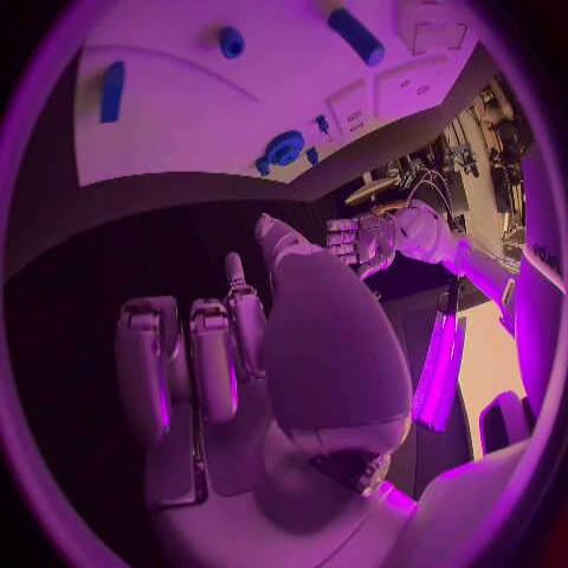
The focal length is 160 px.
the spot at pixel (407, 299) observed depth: 2.290 m
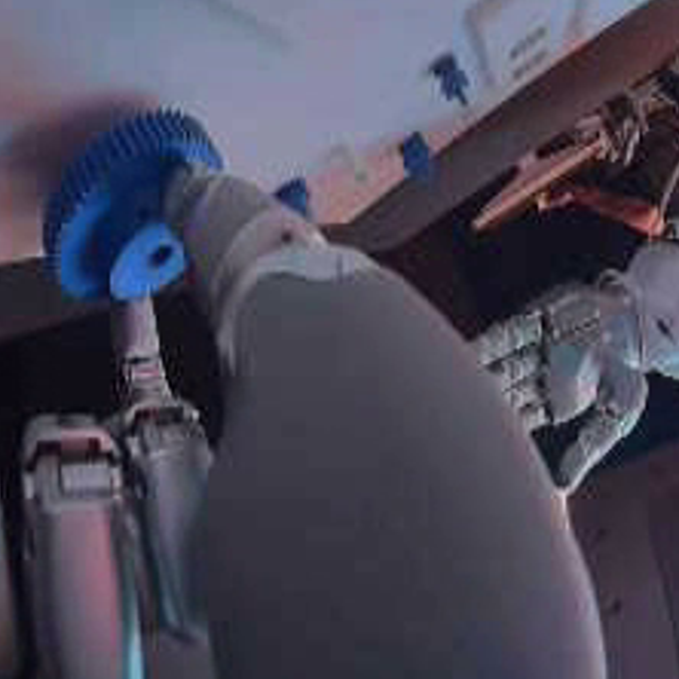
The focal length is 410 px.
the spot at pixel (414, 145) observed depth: 0.272 m
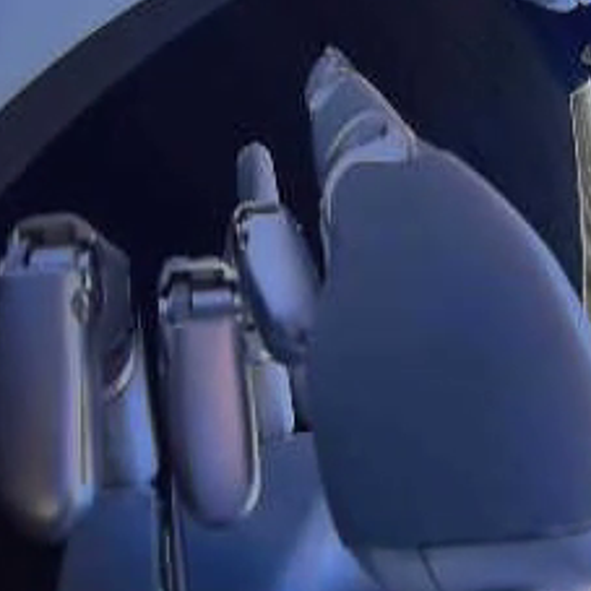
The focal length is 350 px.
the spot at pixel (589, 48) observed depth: 1.816 m
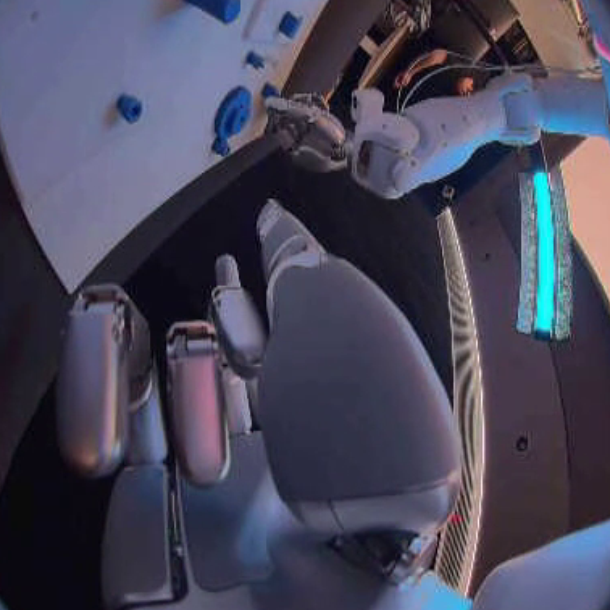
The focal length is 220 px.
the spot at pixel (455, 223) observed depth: 2.187 m
